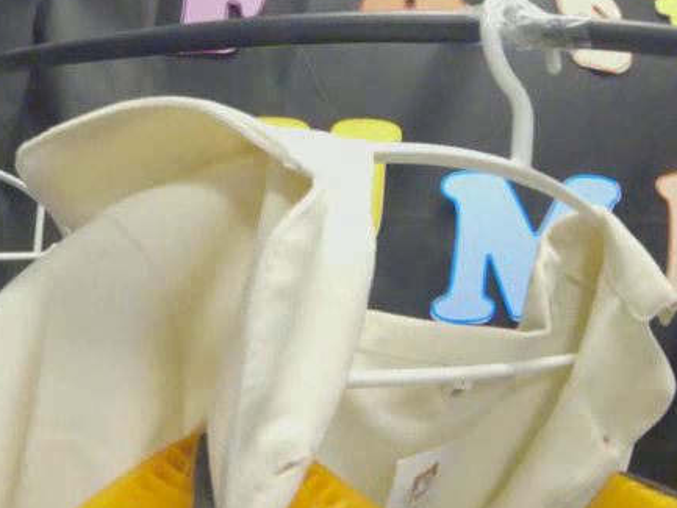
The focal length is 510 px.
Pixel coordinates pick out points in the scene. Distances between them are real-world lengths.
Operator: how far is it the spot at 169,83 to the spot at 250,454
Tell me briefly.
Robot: I'd say 1.015m.
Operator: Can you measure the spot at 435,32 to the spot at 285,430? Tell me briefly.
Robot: Roughly 0.201m.
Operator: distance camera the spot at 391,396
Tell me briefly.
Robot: It's roughly 0.225m from the lens.
